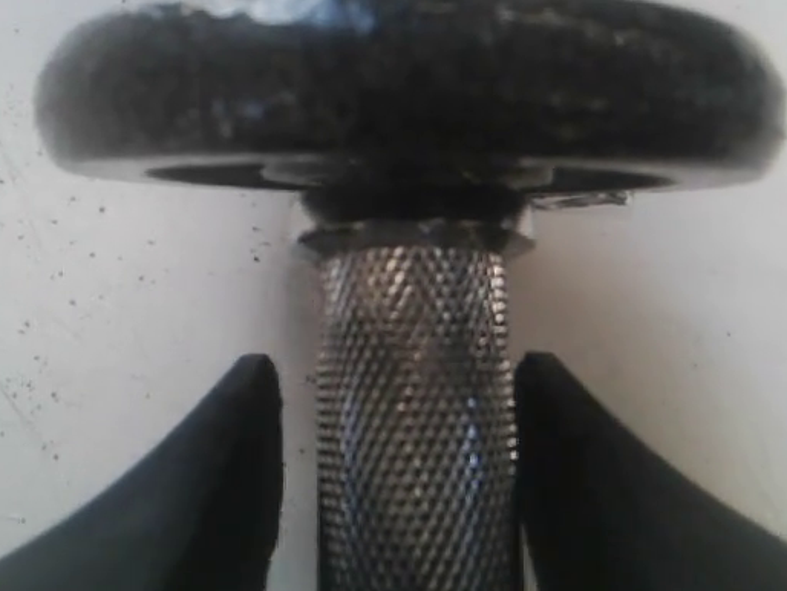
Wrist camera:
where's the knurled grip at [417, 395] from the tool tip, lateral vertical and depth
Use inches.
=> 0.1 inches right; 1.0 inches up; 1.3 inches back
